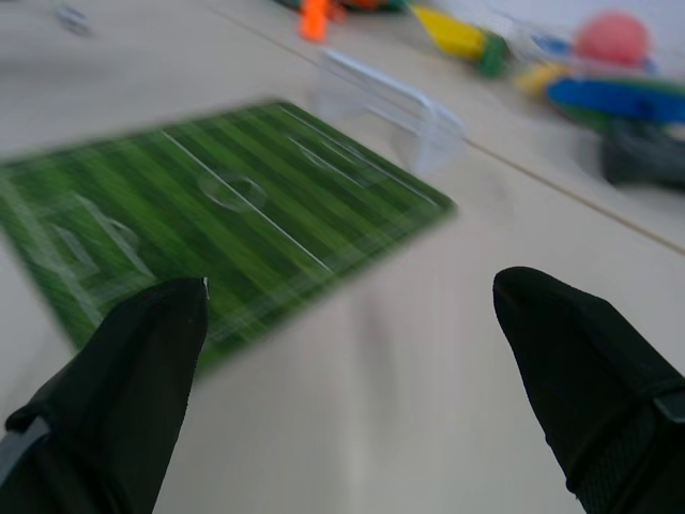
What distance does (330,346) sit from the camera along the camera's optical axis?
0.189m

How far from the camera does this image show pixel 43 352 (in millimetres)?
170

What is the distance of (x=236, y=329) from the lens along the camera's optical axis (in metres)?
0.190

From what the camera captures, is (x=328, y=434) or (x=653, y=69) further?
(x=653, y=69)

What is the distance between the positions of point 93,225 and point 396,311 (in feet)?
0.556

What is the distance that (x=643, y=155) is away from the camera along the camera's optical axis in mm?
325

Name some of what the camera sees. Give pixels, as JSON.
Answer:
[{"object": "soccer ball", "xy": [74, 16]}]

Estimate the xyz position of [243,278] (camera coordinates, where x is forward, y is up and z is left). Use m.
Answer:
(0.214, -0.012, 0.047)

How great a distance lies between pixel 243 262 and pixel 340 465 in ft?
0.373

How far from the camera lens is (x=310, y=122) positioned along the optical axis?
356mm

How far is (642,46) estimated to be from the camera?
1.354ft

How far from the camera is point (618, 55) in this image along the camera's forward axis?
42.1cm

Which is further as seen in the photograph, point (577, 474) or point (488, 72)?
point (488, 72)

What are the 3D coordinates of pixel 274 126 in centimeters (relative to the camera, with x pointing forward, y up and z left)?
(34.2, 10.3, 5.0)

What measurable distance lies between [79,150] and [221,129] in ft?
0.325

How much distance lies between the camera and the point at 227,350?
0.181m

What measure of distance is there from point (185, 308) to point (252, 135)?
262 millimetres

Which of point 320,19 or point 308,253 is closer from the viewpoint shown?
point 308,253
